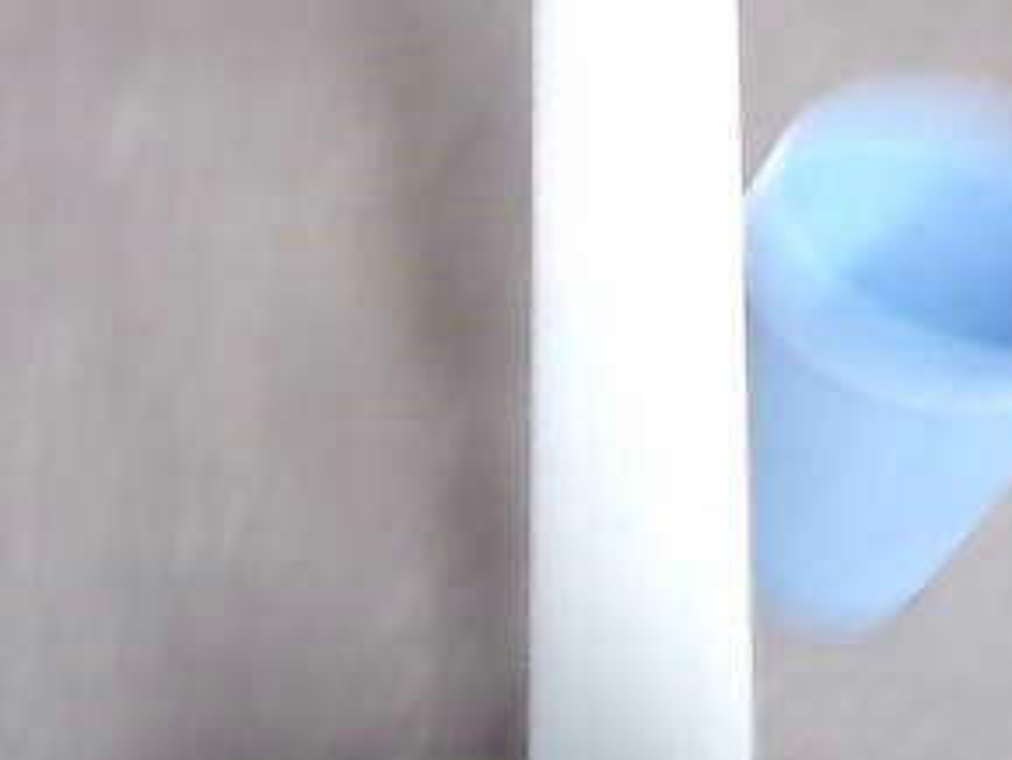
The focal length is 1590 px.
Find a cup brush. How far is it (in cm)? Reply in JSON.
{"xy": [642, 478], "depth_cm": 11.9}
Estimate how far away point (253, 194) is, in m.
0.46
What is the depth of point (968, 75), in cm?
54.2
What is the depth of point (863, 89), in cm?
52.7
